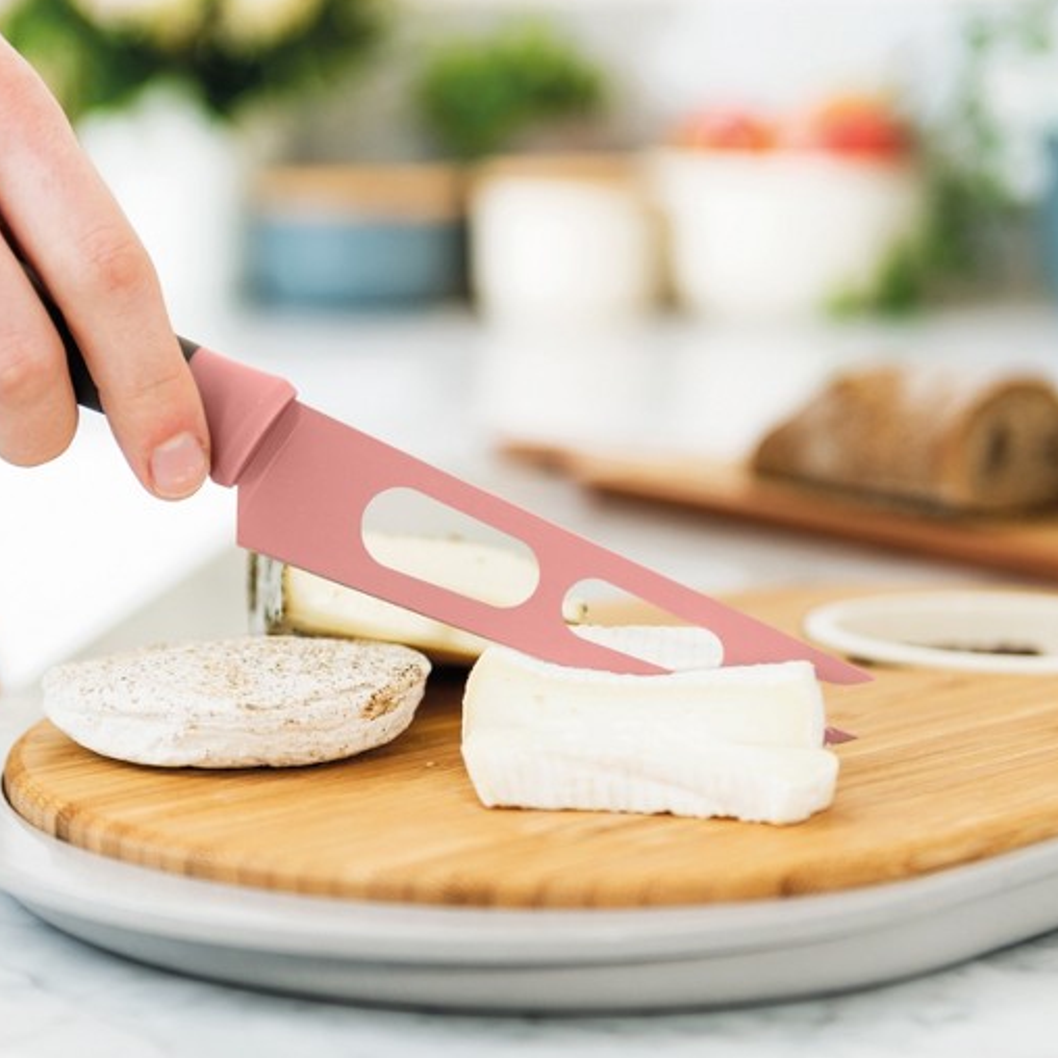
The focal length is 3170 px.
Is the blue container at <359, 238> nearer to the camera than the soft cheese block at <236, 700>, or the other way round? soft cheese block
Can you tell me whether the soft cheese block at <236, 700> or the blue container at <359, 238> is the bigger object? blue container
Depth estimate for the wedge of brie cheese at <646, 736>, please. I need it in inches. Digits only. 25.5
